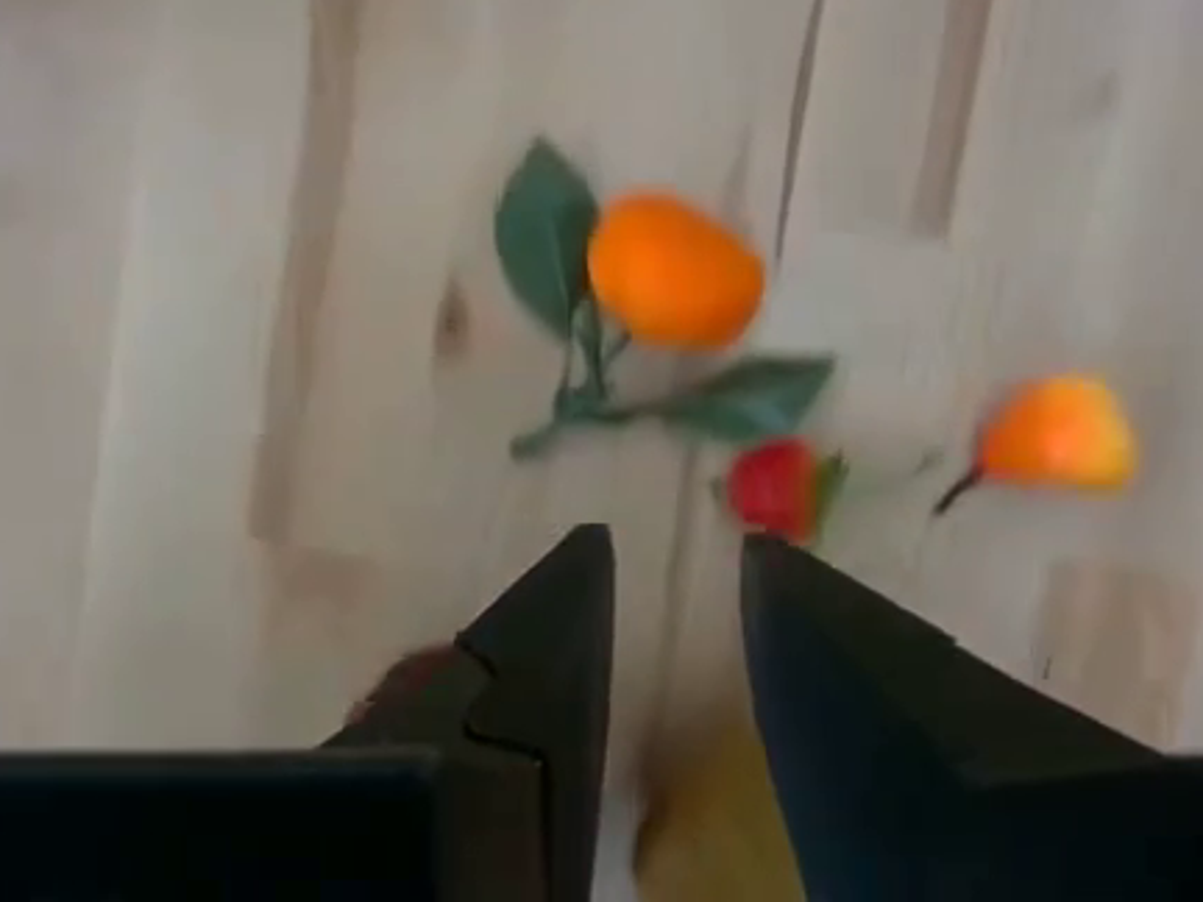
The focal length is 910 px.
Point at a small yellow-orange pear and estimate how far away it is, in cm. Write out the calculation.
Location: (1056, 435)
Edges: (1022, 382), (1036, 484)
Apparent size = √((1036 - 1022)² + (484 - 382)²) = 103 px
True size ≈ 2.7 cm
Distance = focal length · true size / apparent size = 910 · 2.7 / 103 = 23.9 cm
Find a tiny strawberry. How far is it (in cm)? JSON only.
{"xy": [778, 483], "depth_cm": 23.3}
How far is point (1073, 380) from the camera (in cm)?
22.5
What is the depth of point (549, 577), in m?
0.090
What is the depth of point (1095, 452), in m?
0.215
